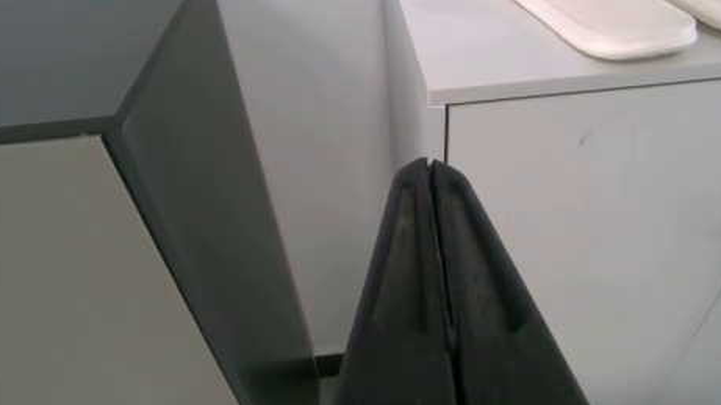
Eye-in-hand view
(1) More than 20 inches between the camera and the spot at pixel column 290, row 122? Write 1 for yes and 0 for no.
Solution: 1
(2) More than 40 inches between the camera and the spot at pixel column 94, row 396? Write 1 for yes and 0 for no.
Solution: 0
(3) More than 53 inches between the camera and the spot at pixel column 319, row 5? Write 1 for yes and 0 for no.
Solution: 0
(4) More than 35 inches between the camera and the spot at pixel column 80, row 171? Write 1 for yes and 0 for no.
Solution: 0
